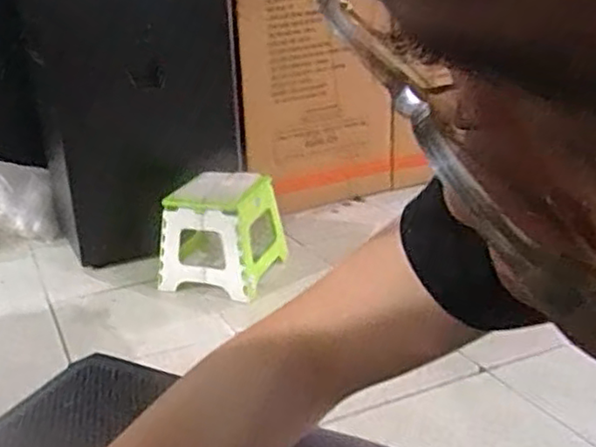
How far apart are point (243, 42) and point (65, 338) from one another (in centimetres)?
107.3

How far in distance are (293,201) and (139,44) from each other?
29.69 inches

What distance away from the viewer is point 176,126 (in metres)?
2.227

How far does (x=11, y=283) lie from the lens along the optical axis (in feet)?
6.080

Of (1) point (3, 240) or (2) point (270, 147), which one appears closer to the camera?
(1) point (3, 240)

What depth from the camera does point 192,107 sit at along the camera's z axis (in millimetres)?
2193

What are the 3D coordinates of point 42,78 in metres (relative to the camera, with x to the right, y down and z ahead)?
(-0.868, -0.497, 2.165)

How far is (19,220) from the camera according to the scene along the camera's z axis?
2076 mm

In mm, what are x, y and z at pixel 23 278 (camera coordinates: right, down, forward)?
(-805, 163, 1869)

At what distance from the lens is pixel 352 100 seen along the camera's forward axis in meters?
2.211

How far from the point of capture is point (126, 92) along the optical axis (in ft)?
7.142

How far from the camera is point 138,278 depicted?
1.835 metres

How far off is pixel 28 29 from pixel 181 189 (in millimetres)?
862

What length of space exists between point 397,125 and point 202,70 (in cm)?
66.6

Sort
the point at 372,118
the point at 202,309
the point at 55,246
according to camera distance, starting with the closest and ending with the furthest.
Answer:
the point at 202,309 < the point at 55,246 < the point at 372,118

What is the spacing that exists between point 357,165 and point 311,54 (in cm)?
43.0

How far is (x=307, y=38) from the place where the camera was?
2.090 meters

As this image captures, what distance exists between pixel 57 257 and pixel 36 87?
24.71 inches

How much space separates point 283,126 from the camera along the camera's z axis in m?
2.247

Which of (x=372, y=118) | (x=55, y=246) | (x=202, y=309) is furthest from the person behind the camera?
(x=372, y=118)

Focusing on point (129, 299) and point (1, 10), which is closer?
point (129, 299)

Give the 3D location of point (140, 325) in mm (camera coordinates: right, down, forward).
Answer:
(-406, 262, 1674)

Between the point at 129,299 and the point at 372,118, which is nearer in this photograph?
the point at 129,299
